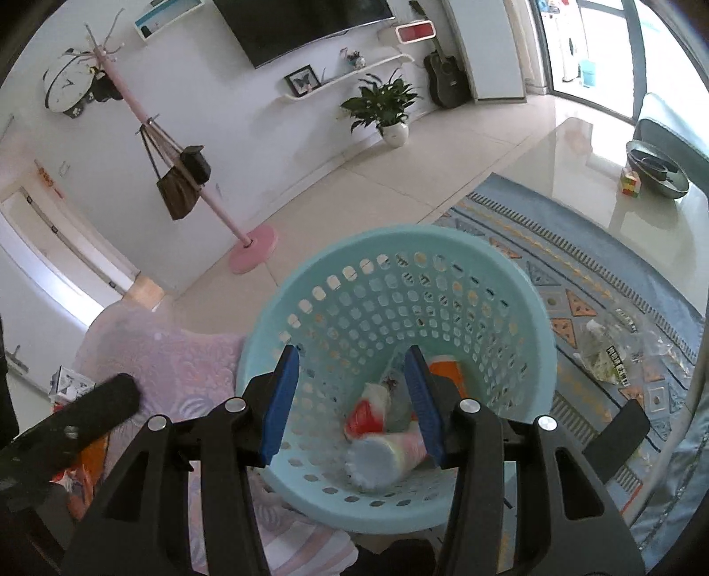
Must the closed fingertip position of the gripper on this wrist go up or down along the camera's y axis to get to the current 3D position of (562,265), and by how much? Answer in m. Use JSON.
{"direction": "up", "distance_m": 0.081}

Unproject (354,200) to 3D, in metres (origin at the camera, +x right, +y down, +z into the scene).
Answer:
(0.007, -0.485, 1.454)

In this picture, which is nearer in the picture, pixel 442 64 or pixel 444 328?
pixel 444 328

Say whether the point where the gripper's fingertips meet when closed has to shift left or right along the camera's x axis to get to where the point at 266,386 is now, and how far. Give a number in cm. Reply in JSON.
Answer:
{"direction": "left", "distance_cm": 3.2}

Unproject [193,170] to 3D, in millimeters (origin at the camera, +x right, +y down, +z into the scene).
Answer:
(-798, -588, 1103)

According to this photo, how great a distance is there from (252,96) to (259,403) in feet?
5.59

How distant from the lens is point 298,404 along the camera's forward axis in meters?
0.28

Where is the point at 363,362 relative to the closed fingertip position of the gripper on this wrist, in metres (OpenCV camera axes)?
(0.014, 0.073, 0.261)

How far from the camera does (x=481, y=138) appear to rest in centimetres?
140.8

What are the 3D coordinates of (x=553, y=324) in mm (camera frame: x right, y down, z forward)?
(336, 61, 365)

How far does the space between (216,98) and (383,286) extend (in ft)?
5.08

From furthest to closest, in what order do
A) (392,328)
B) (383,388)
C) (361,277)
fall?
(392,328)
(383,388)
(361,277)

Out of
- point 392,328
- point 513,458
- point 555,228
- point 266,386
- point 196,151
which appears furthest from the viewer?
point 196,151

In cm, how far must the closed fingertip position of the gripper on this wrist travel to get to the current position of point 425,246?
16.0

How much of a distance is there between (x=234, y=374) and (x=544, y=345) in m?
0.27

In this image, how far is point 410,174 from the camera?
141.3 cm

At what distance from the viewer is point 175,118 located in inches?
41.17

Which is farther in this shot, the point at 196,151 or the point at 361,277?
the point at 196,151

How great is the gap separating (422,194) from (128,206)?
1679 millimetres

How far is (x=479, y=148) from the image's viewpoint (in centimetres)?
135.4

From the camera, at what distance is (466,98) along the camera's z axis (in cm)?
175.4

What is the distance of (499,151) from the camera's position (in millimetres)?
1282

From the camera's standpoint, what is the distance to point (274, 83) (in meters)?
1.23

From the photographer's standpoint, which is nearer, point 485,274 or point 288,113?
point 485,274

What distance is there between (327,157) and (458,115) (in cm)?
107.4

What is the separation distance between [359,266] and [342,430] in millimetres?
199

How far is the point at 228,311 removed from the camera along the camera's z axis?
4.344 ft
